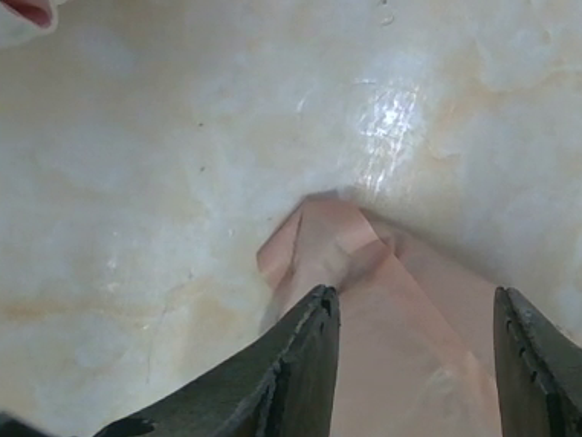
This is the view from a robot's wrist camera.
<question>Give me the range from the camera to the spot at [164, 202]. Reply in plain English.</question>
<answer>Measured from the camera, the spot at [164, 202] is 0.220 m away.</answer>
<question>Which sits in front relative to the camera, the spot at [501, 86] or the spot at [550, 361]? Reply in plain English.</question>
<answer>Of the spot at [550, 361] and the spot at [501, 86], the one nearer the lens is the spot at [550, 361].</answer>
<question>Along the viewing direction, how far away is the spot at [118, 219]? Reply in plain English.</question>
<answer>The range from the camera to the spot at [118, 219] is 0.219 m.</answer>
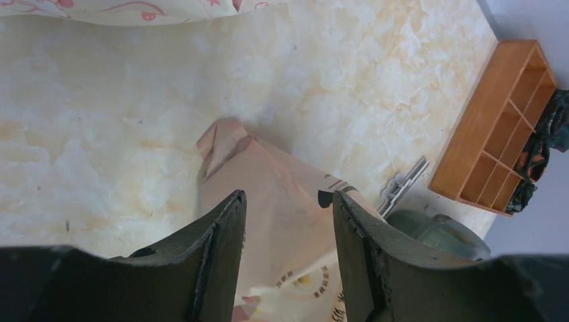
<question>Give me the range from the camera to the spot at [322, 56]. Reply in plain English.</question>
<answer>Measured from the camera, the spot at [322, 56] is 0.279 m away.</answer>
<question>Which sits in front relative to the camera, the spot at [107, 147] or the spot at [203, 265]? Reply in plain English.</question>
<answer>Of the spot at [203, 265] and the spot at [107, 147], the one nearer the lens is the spot at [203, 265].</answer>
<question>Along the viewing direction, how far away is the spot at [392, 20]? Reply in plain English.</question>
<answer>The range from the camera to the spot at [392, 20] is 0.314 m.</answer>
